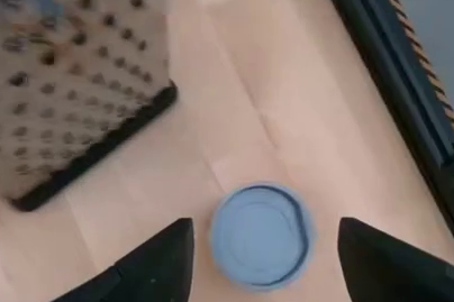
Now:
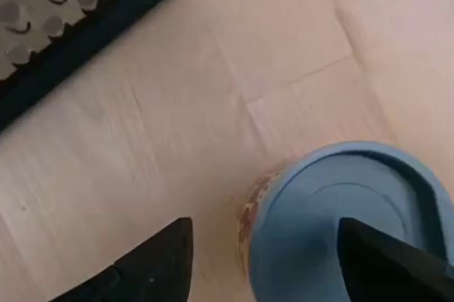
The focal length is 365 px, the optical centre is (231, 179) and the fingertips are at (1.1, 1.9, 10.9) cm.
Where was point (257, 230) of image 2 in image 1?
[214, 225]
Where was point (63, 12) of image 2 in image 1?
[111, 118]
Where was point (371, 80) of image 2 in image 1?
[279, 152]
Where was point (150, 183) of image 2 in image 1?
[157, 207]
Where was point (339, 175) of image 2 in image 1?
[254, 198]
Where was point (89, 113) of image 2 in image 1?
[126, 168]
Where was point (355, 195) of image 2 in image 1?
[262, 208]
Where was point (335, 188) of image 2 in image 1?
[252, 205]
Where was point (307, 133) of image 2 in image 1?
[243, 179]
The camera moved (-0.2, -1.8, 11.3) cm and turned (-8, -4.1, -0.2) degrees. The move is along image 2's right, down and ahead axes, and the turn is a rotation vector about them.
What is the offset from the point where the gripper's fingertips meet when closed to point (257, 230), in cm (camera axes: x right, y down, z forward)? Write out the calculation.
In image 1: (214, 225)
Lens distortion: small
With the camera's turn undone = (214, 225) rotated by (8, 4.1, 0.2) degrees = (240, 174)
Parallax in y = 174 - 230 = -56 px
Pixels from centre = 174 - 179 = -5 px
Depth = (focal length × move down - pixels from centre × move ahead) / parallax = (365 × (-1.8) - (-5) × 11.3) / (-56) = (-657 - (-56.5)) / (-56) = -600.5 / (-56) = 10.7 cm
Right of the camera = (x - centre x) × depth / focal length = (257 - 231) × 10.7 / 365 = 0.8 cm
Down from the camera = (y - centre y) × depth / focal length = (230 - 179) × 10.7 / 365 = 1.5 cm
Offset = (right, down, depth) - fingertips = (0.8, 1.5, 10.7) - (1.1, 1.9, 10.9) = (-0.3, -0.4, -0.2) cm
Between the fingers? yes
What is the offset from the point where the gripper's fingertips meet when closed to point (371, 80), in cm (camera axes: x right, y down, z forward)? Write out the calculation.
In image 1: (279, 152)
Lens distortion: small
With the camera's turn undone = (279, 152) rotated by (8, 4.1, 0.2) degrees = (307, 99)
Parallax in x = 307 - 371 = -64 px
Pixels from centre = 307 - 231 = 76 px
Depth = (focal length × move right - pixels from centre × move ahead) / parallax = (365 × (-0.2) - 76 × 11.3) / (-64) = (-73 - 858.8) / (-64) = -931.8 / (-64) = 14.6 cm
Right of the camera = (x - centre x) × depth / focal length = (371 - 231) × 14.6 / 365 = 5.6 cm
Down from the camera = (y - centre y) × depth / focal length = (80 - 179) × 14.6 / 365 = -4.0 cm
Offset = (right, down, depth) - fingertips = (5.6, -4.0, 14.6) - (1.1, 1.9, 10.9) = (4.5, -5.9, 3.7) cm
Between the fingers? no
